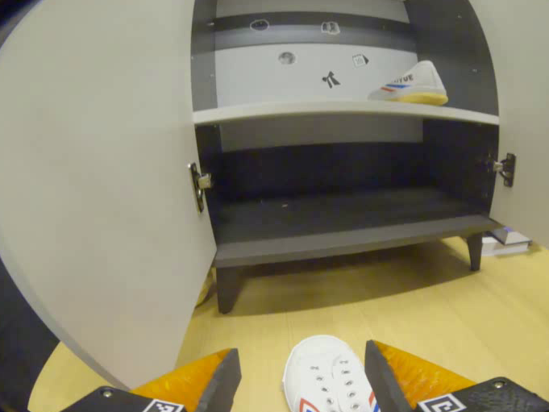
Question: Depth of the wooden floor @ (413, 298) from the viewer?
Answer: It's 0.329 m away.

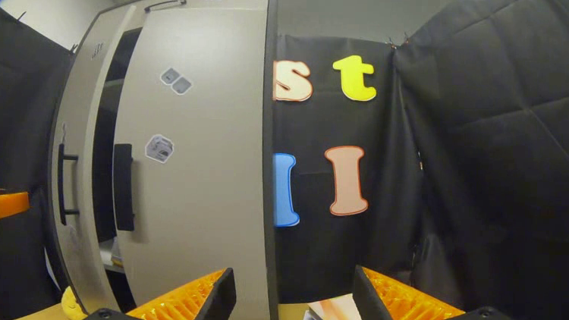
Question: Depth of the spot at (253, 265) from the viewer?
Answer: It's 0.384 m away.

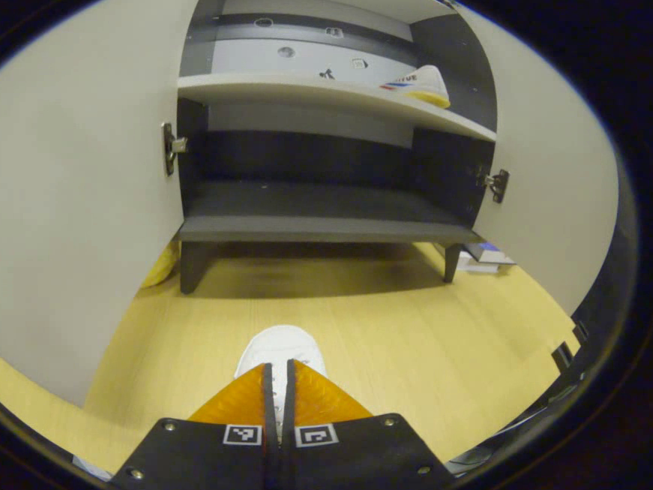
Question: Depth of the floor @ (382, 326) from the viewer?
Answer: It's 0.300 m away.

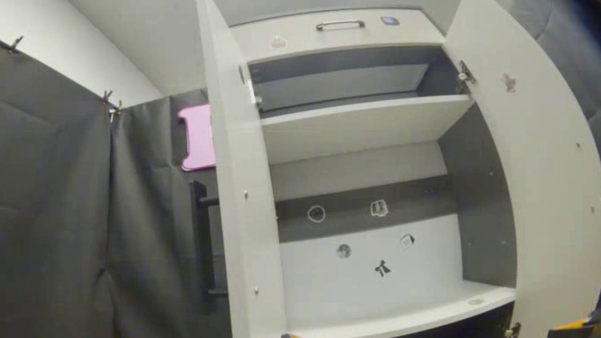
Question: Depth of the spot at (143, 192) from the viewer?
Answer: It's 0.932 m away.

